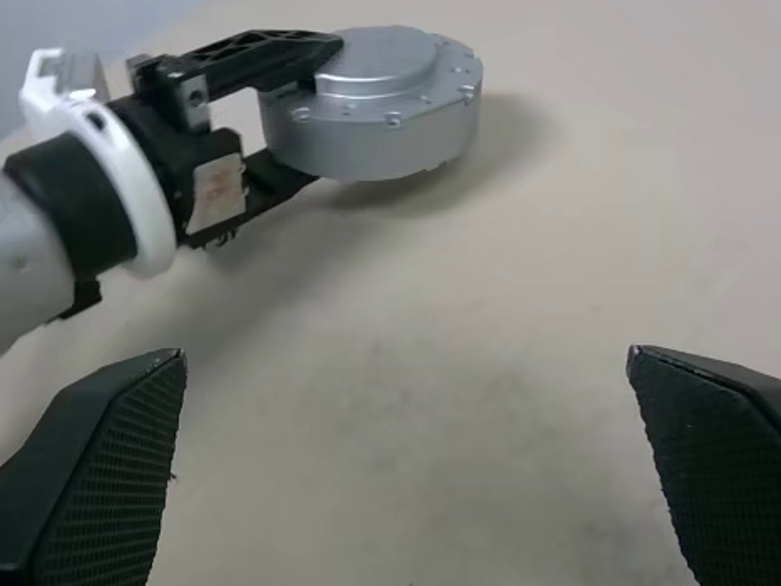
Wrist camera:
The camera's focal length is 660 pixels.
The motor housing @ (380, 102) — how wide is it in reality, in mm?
My estimate is 87 mm.
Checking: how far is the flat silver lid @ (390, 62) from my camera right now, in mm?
About 254 mm.
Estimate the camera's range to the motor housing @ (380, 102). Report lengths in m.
Roughly 0.25 m from the viewpoint.
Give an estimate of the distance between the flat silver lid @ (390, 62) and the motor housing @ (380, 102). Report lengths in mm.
approx 20 mm
